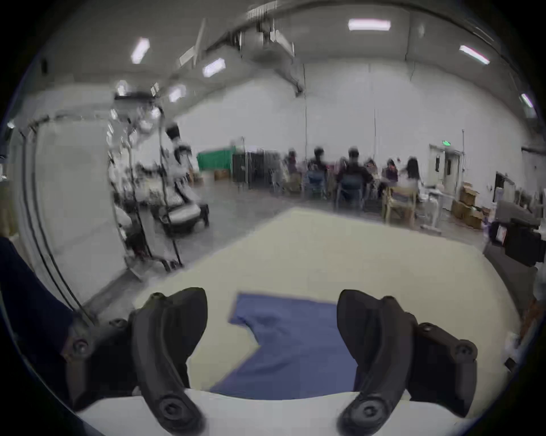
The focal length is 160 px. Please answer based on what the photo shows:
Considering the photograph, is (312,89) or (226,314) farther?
(312,89)

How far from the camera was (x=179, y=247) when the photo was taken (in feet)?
5.802

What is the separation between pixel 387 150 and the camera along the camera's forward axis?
4268mm

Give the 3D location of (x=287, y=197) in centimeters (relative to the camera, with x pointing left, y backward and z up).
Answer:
(-36.8, -415.3, 55.7)

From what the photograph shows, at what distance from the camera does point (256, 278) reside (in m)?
0.648

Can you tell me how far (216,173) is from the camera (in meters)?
7.183

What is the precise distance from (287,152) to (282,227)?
5856 mm

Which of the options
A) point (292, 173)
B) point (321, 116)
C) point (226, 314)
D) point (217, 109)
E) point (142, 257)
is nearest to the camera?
point (226, 314)

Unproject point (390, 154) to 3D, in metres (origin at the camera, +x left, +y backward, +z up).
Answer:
(-3.965, -4.245, 2.187)

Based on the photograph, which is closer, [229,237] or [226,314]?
[226,314]

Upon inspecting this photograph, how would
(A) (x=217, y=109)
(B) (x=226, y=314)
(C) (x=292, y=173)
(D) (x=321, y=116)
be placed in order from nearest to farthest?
(B) (x=226, y=314), (C) (x=292, y=173), (D) (x=321, y=116), (A) (x=217, y=109)

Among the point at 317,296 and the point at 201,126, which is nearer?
the point at 317,296

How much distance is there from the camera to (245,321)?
1.392ft

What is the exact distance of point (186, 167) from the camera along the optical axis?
1.788 metres

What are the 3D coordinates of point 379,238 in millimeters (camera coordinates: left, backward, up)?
(-725, -949, -135)

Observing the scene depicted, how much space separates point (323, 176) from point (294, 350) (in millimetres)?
3317

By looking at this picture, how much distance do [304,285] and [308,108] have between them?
655.2cm

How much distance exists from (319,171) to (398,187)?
1617 millimetres

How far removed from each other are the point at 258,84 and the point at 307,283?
8369mm

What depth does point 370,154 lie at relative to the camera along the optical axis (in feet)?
15.257

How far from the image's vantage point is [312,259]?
0.770 metres

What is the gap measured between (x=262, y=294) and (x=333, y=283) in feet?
0.955

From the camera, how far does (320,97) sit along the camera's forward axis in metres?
4.797
